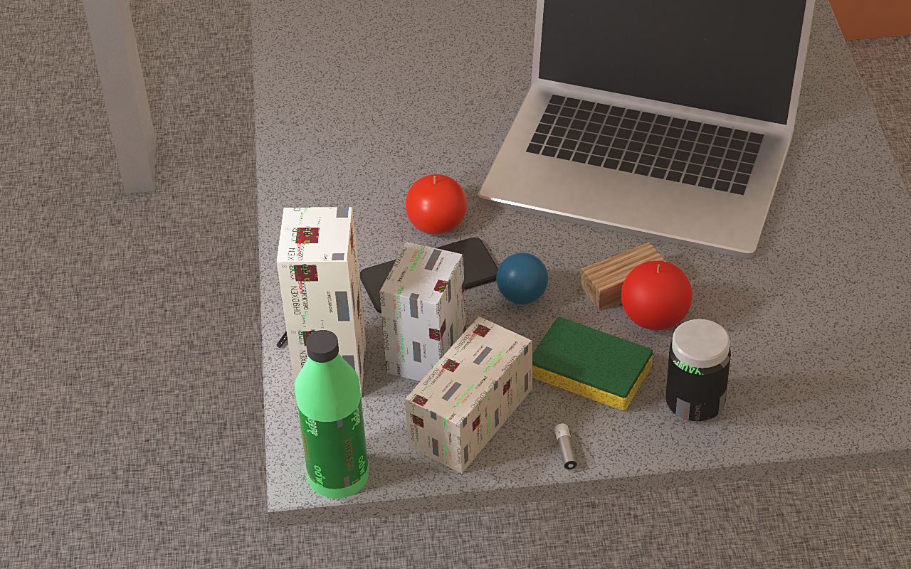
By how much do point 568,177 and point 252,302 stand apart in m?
1.191

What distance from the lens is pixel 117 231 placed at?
3.322 metres

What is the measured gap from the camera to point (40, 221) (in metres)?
3.348

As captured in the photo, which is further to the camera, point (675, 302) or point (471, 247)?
point (471, 247)

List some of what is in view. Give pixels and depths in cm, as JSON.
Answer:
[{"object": "ball", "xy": [522, 278], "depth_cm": 194.1}, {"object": "jar", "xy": [698, 370], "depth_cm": 179.6}]

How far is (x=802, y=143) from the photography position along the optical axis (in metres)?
2.156

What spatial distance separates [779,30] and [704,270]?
0.307 meters

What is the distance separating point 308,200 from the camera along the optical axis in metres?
2.111

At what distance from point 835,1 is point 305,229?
2.072 metres

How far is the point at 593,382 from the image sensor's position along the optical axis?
186.2cm

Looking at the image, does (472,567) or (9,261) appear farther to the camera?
(9,261)

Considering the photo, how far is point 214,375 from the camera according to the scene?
3062 mm

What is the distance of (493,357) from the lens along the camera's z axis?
1.824 meters

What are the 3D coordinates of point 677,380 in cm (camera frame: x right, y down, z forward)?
(22.5, 9.7, 181.8)

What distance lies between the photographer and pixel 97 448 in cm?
295.6

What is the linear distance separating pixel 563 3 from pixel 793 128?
314 millimetres

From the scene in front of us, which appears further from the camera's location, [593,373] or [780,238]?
[780,238]

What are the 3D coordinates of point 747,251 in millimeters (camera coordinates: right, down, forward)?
(327, -37, 2012)
